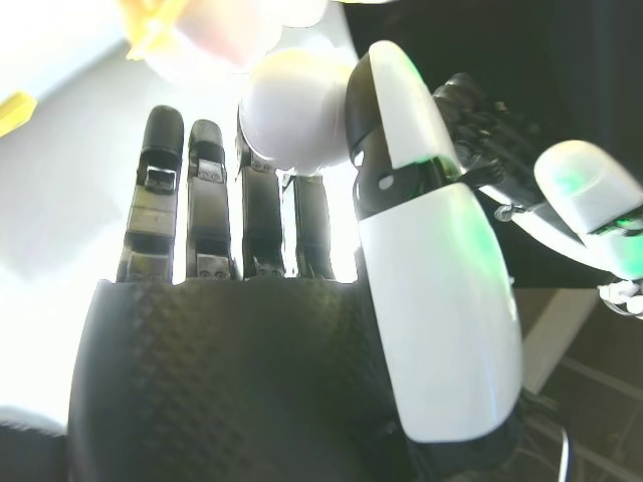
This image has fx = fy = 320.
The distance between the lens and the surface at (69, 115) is 29.8 cm.
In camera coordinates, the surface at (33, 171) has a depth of 29.3 cm.
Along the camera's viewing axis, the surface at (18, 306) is 30.7 cm out.
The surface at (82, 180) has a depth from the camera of 31.3 cm.
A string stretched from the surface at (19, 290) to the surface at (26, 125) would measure 16.2 cm.
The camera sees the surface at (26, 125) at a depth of 28.3 cm.
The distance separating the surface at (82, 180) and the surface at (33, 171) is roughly 4.1 cm.
